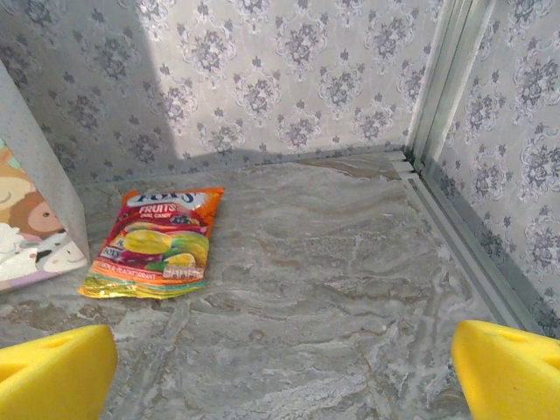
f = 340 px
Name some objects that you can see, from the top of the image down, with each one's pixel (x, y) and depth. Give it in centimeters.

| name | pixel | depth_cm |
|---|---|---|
| white cartoon animal box | [43, 235] | 33.9 |
| orange candy bag | [157, 246] | 36.9 |

